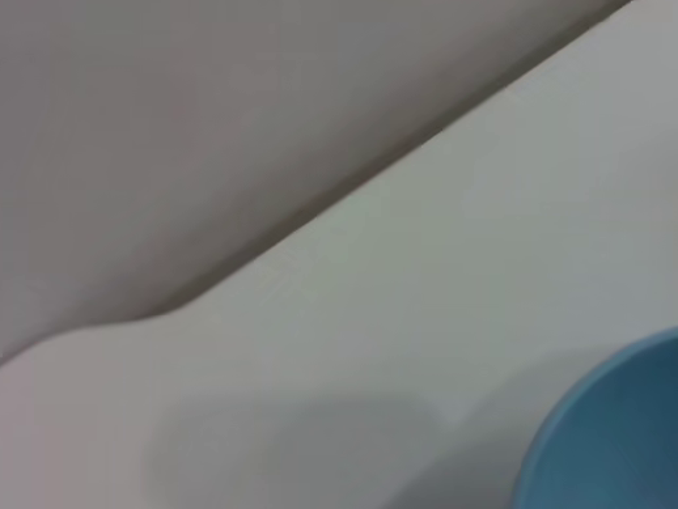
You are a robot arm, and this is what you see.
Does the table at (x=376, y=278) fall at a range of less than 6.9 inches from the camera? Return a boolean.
false
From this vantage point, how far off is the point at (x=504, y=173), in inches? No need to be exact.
14 inches
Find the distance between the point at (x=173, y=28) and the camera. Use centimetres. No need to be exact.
27 centimetres
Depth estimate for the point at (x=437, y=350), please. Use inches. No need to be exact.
12 inches
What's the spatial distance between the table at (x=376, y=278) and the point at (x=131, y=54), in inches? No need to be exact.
5 inches
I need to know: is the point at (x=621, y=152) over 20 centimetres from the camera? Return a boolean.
true
